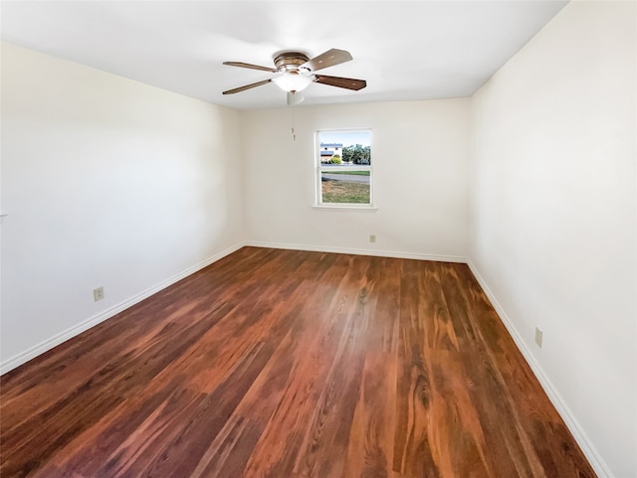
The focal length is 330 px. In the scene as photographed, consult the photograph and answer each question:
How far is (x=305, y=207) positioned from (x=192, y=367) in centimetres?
339

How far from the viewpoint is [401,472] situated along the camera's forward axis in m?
1.54

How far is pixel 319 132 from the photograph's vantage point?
5160 millimetres

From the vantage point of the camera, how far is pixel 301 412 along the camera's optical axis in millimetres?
1924

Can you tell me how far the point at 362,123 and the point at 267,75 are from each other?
2.05 meters

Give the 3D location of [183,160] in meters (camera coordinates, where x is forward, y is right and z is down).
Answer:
(4.12, -1.69, -0.99)

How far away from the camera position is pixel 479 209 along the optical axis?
4000mm

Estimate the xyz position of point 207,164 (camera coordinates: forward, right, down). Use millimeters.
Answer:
(4629, -1562, -1051)

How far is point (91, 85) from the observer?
2.88 metres

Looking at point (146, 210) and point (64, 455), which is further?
point (146, 210)

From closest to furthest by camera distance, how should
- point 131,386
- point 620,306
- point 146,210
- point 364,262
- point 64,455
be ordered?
1. point 620,306
2. point 64,455
3. point 131,386
4. point 146,210
5. point 364,262

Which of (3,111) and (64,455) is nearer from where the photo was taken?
(64,455)

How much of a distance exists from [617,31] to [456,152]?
3209 millimetres

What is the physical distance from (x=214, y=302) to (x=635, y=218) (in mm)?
3295

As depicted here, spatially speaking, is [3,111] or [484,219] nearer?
[3,111]

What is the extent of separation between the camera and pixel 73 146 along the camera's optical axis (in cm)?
276

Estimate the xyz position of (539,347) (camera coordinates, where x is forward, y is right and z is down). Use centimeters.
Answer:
(219, 147, 72)

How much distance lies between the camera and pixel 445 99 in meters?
4.46

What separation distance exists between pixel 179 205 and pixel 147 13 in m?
2.51

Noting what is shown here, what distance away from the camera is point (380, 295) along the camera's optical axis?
3621mm

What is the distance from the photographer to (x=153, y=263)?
147 inches

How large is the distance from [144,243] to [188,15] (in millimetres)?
2445

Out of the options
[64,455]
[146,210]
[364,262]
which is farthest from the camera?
[364,262]
